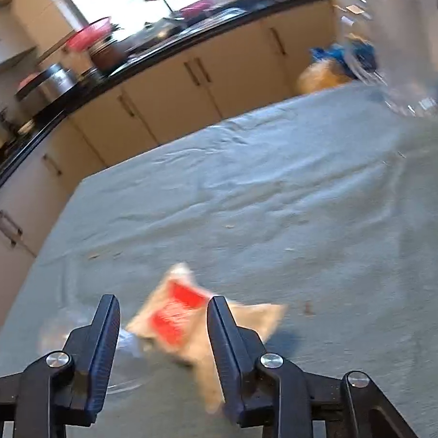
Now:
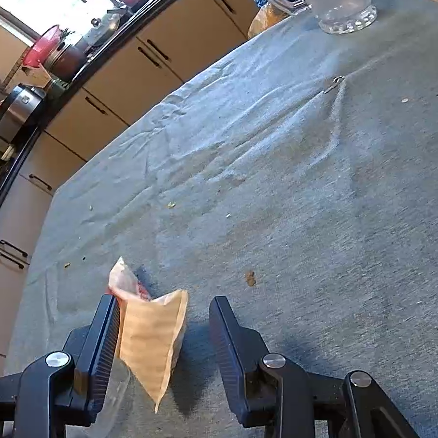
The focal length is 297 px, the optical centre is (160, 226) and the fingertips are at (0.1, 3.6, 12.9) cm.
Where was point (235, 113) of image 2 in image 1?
[298, 157]
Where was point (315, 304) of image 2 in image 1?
[361, 339]
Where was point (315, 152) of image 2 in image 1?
[372, 213]
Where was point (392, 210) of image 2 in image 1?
[428, 275]
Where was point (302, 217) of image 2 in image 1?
[356, 265]
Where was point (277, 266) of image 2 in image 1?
[331, 302]
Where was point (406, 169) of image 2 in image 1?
out of view
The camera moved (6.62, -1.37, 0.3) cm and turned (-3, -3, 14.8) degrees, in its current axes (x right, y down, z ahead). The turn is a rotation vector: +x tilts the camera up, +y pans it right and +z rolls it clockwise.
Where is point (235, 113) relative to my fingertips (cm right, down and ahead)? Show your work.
Match in image 1: (298, 157)
Lens distortion: too large to triangulate
Depth ≈ 28.4 cm
Right of the camera ≈ 7.7 cm
Down from the camera ≈ -11.7 cm
From the fingertips = (right, down, depth) - fingertips = (7.7, -11.7, 28.4) - (0.1, 3.6, 12.9) = (7.6, -15.3, 15.5) cm
Between the fingers? no
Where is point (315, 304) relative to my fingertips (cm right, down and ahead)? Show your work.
Match in image 1: (361, 339)
Lens distortion: too large to triangulate
Depth ≈ 14.0 cm
Right of the camera ≈ 8.3 cm
Down from the camera ≈ 4.2 cm
From the fingertips = (right, down, depth) - fingertips = (8.3, 4.2, 14.0) - (0.1, 3.6, 12.9) = (8.2, 0.6, 1.1) cm
Between the fingers? no
